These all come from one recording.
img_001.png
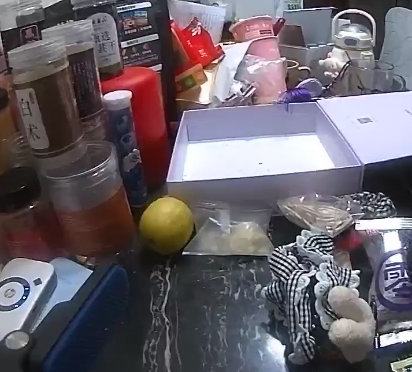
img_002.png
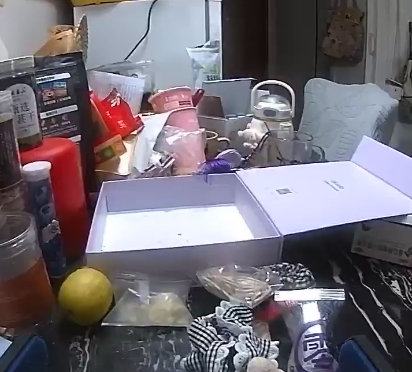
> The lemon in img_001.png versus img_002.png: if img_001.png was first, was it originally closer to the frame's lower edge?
no
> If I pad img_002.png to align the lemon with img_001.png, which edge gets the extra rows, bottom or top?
bottom
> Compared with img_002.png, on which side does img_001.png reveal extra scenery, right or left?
left
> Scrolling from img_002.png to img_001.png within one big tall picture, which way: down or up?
down
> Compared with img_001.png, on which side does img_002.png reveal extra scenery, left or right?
right
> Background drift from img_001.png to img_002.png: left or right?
left
